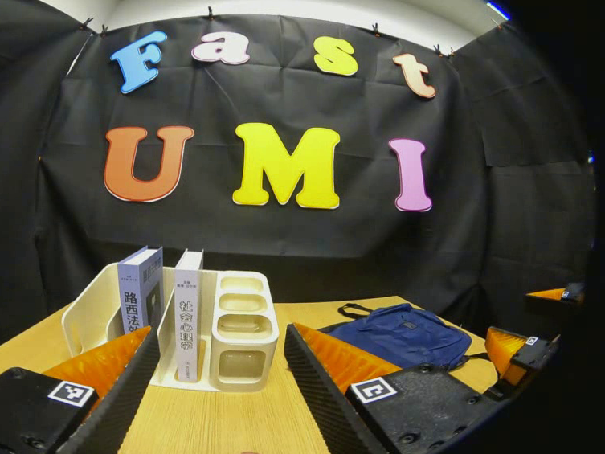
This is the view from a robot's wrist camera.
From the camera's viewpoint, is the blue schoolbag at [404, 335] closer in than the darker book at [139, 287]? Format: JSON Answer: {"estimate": false}
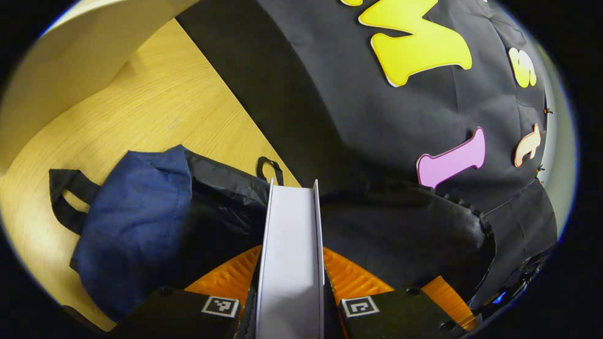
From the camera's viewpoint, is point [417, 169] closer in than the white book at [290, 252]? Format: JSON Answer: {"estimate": false}
